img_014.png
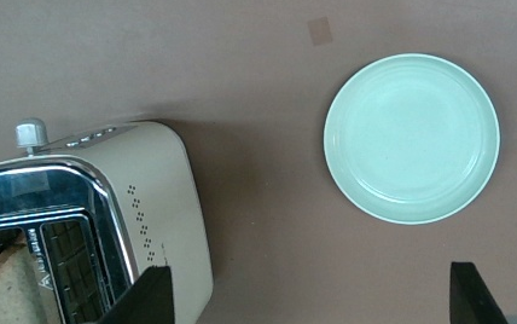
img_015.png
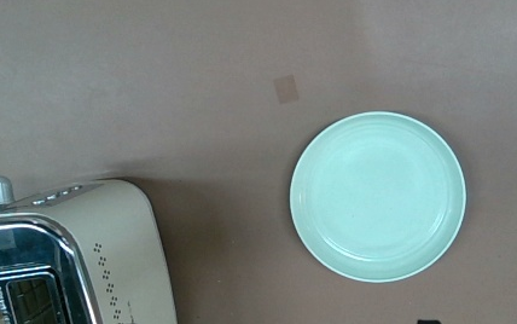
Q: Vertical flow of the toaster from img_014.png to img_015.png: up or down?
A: down
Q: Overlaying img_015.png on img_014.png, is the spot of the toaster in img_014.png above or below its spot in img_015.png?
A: above
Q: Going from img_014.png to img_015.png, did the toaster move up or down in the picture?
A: down
